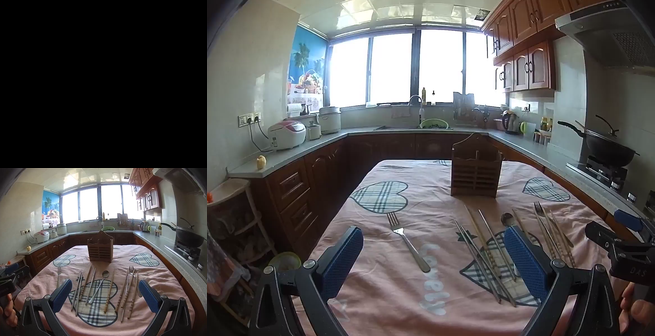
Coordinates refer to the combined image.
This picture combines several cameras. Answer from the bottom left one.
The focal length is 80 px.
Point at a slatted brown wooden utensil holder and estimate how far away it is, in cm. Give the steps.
Pixel: (101, 249)
Opposite edges: (99, 261), (100, 230)
Span in pixels = √((100 - 99)² + (261 - 230)²) = 31 px
True span ≈ 19.3 cm
Depth = focal length · true span / span in pixels = 80 · 19.3 / 31 = 49.8 cm
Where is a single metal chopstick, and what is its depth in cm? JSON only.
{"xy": [91, 285], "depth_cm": 30.2}
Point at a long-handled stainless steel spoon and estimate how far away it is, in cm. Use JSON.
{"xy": [91, 300], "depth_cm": 23.9}
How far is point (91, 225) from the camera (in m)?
2.05
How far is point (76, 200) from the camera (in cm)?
194.4
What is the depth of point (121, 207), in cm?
193.8
